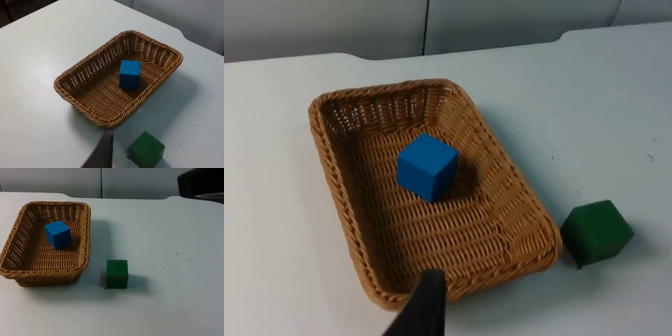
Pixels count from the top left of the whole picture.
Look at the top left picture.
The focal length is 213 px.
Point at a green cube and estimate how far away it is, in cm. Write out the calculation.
Position in the image: (146, 150)
Opposite edges: (133, 141), (158, 161)
Span in the image = √((158 - 133)² + (161 - 141)²) = 32 px
True span ≈ 6.6 cm
Depth = focal length × true span / span in the image = 213 × 6.6 / 32 = 43.9 cm
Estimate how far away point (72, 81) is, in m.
0.54
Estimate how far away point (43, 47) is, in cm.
69.6
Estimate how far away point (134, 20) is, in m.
0.78
